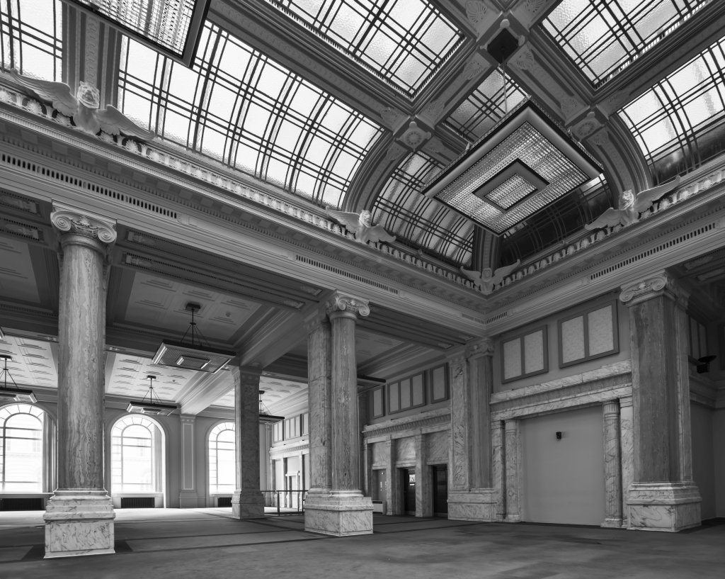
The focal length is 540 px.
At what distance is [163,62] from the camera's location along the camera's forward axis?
34.9 feet

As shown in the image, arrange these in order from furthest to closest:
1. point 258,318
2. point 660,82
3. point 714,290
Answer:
point 258,318, point 714,290, point 660,82

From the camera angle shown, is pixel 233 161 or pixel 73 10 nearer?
pixel 73 10

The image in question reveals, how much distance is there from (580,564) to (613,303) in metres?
7.69

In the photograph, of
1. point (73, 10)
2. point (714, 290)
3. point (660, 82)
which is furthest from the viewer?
point (714, 290)

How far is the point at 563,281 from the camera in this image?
14.6 meters

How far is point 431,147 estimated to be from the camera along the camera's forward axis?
13.2 m

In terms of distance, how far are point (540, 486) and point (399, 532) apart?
4.56 metres

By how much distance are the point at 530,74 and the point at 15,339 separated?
19.7m

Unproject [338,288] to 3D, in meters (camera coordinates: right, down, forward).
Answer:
(-0.61, -0.02, 13.46)

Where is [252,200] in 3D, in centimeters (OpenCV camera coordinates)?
(-243, -195, 1184)

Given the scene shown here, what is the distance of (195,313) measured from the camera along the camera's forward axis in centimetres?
1683

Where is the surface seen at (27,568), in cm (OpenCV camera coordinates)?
(-457, 381, 732)

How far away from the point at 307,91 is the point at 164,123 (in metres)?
3.15

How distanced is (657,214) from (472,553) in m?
8.44

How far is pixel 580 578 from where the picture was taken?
6.40m

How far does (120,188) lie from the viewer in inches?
408

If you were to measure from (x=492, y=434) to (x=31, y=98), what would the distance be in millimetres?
14053

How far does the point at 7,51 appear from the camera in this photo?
31.6 ft

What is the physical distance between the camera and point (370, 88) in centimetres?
1141

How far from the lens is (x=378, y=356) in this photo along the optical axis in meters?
21.8

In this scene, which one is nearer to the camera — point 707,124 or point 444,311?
point 707,124

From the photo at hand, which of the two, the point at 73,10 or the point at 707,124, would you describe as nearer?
the point at 73,10
